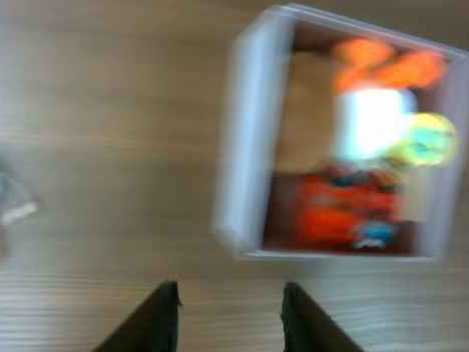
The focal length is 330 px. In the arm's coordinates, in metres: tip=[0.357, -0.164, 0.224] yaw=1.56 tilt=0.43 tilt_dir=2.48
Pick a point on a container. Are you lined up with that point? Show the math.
Container: at (294, 28)
Where the gripper would land: (167, 189)
Gap right in the image ≈ 0.099 m
Gap up in the image ≈ 0.140 m
Image right, in the arm's axes = (cos(yaw), sin(yaw)) = (cos(1.56), sin(1.56)) = (0.011, 1.000)
Image up, in the arm's axes = (-sin(yaw), cos(yaw)) = (-1.000, 0.011)
Move = gap right · image right + gap up · image up = 0.099 · (0.011, 1.000) + 0.140 · (-1.000, 0.011) = (-0.139, 0.101) m
New position = tip + move = (0.357, -0.164) + (-0.139, 0.101) = (0.218, -0.063) m
Distance to move = √((-0.139)² + 0.101²) = 0.172 m
Lined up (within 0.02 m)? 0.172 ≥ 0.02, so no
